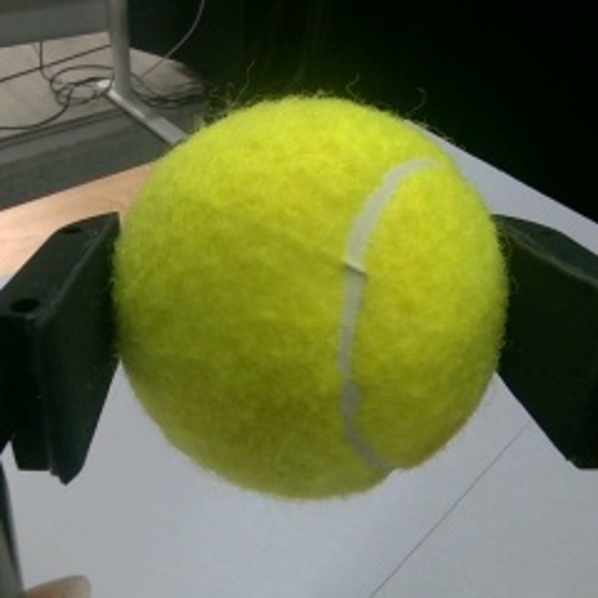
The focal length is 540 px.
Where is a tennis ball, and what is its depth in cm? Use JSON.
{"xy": [307, 285], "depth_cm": 7.8}
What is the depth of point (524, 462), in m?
0.314
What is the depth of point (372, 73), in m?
1.449
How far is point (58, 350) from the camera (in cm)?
7.8
